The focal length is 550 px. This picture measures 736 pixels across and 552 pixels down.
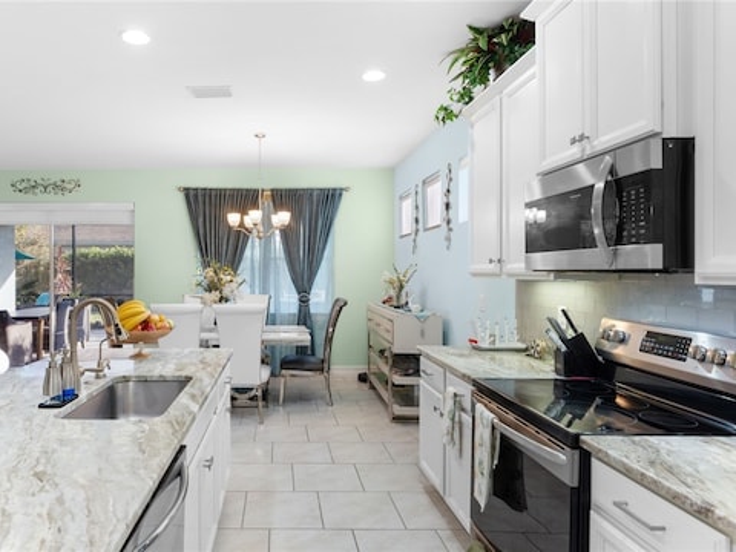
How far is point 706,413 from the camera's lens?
1676 millimetres

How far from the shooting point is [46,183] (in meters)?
6.83

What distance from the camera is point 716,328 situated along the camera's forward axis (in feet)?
5.74

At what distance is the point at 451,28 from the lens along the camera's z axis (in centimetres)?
302

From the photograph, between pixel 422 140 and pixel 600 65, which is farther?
pixel 422 140

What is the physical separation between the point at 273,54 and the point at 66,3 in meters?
1.13

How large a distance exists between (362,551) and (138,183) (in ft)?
18.8

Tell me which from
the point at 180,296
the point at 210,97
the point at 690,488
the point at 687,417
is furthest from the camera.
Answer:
the point at 180,296

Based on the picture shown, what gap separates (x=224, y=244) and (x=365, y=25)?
4345 mm

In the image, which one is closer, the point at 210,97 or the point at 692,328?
the point at 692,328

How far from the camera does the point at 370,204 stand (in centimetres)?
704

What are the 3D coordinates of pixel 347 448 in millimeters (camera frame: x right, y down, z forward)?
(-156, 1280, 4072)

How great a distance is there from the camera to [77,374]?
1874 mm

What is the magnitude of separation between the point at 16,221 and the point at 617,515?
7586 millimetres

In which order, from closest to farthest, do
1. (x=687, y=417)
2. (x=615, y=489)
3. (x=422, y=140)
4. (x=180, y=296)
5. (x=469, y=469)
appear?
(x=615, y=489) → (x=687, y=417) → (x=469, y=469) → (x=422, y=140) → (x=180, y=296)

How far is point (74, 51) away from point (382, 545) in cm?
325

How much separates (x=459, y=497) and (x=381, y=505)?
2.11ft

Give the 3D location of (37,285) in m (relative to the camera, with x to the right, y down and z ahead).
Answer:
(-4.20, 0.13, 6.89)

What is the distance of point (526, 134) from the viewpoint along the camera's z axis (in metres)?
2.55

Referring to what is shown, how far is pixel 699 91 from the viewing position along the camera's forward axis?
4.94 feet

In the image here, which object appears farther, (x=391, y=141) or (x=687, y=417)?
(x=391, y=141)

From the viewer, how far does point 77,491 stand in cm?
108

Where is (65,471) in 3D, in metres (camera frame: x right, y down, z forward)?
(-0.66, 0.43, 1.18)
